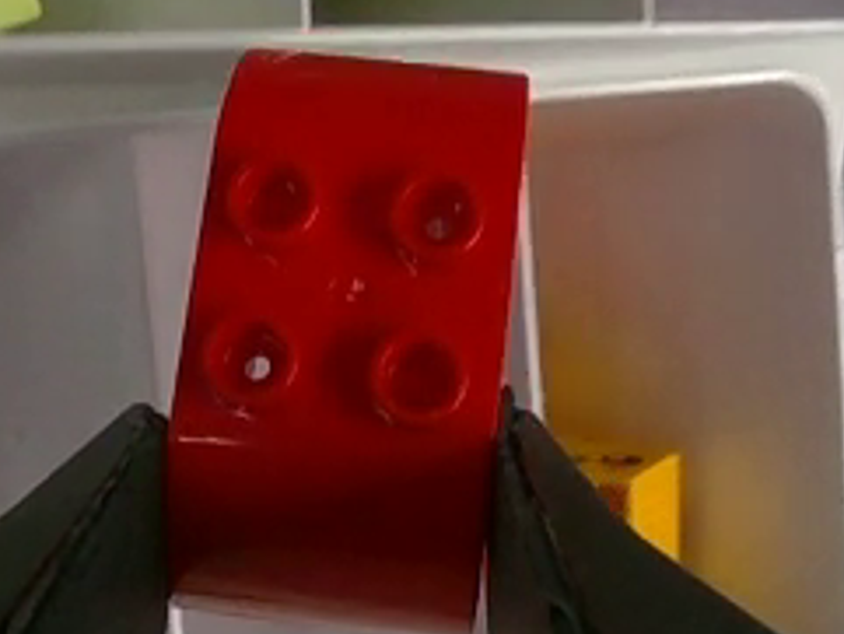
the red lego physical width: 0.03 m
the red lego measured length: 0.06 m
the red lego camera range: 0.13 m
